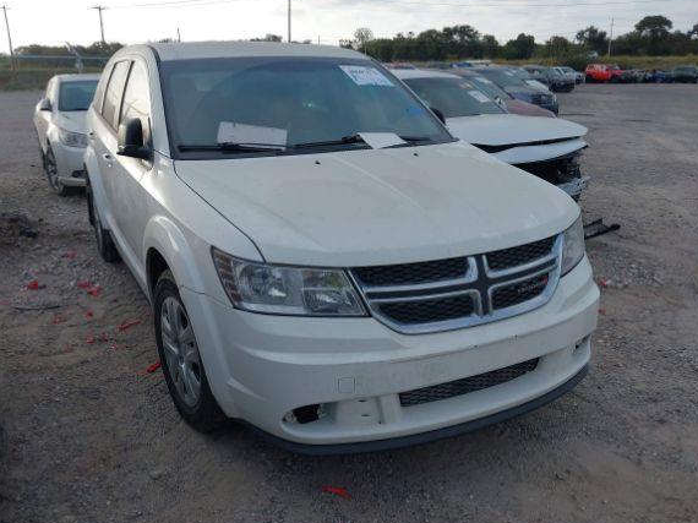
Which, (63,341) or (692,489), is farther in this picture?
(63,341)

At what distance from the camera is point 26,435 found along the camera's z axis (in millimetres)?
3403

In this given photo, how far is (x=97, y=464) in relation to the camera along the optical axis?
125 inches

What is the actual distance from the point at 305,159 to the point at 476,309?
1.34 meters

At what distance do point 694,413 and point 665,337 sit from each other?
1.00 m

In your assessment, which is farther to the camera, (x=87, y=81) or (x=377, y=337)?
(x=87, y=81)

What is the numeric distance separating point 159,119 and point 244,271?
4.79 feet

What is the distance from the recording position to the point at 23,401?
372cm

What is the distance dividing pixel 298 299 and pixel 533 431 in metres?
1.56

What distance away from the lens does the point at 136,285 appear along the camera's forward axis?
17.8 feet

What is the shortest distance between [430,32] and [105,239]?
77069 mm

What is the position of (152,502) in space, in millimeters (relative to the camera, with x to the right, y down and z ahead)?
(-849, 1042, 2903)

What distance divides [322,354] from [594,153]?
37.5 ft

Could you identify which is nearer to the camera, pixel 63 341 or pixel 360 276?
pixel 360 276

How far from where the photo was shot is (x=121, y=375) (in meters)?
4.03

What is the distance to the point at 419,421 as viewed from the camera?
8.90 feet

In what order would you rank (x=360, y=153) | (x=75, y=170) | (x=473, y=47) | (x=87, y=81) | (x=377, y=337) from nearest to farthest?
1. (x=377, y=337)
2. (x=360, y=153)
3. (x=75, y=170)
4. (x=87, y=81)
5. (x=473, y=47)

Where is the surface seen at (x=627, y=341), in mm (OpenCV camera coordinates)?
(1849, 528, 4455)

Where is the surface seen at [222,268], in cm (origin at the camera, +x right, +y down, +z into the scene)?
(-52, 3, 274)

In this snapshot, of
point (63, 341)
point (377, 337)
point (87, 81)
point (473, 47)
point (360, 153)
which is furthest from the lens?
point (473, 47)

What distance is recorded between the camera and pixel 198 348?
9.62ft

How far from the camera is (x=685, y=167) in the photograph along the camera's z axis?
11.0 m

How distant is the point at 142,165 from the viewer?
3.82 m
